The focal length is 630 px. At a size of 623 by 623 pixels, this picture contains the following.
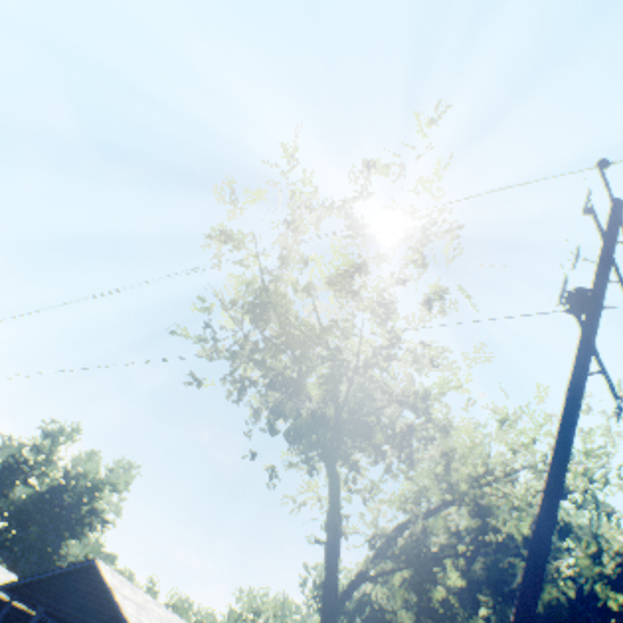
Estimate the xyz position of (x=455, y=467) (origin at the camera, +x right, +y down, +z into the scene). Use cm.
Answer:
(443, 481, 1950)

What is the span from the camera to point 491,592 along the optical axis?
16.8 metres

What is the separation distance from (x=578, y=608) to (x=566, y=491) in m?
19.6

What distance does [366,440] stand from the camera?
2140 centimetres

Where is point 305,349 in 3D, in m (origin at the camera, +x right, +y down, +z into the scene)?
(-0.22, 1.27, 21.52)

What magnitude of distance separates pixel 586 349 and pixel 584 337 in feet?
0.77

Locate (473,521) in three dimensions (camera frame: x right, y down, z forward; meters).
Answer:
(6.35, 8.22, 24.82)

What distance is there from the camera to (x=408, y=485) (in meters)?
24.6

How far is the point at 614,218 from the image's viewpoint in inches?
377

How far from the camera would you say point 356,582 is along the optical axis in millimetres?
17503

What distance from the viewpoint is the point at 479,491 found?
1981 cm

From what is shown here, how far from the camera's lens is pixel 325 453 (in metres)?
20.1

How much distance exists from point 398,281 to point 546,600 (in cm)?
997

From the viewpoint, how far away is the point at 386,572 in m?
17.5

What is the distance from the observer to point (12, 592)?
86.0 ft

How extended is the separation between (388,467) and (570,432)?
16.5m
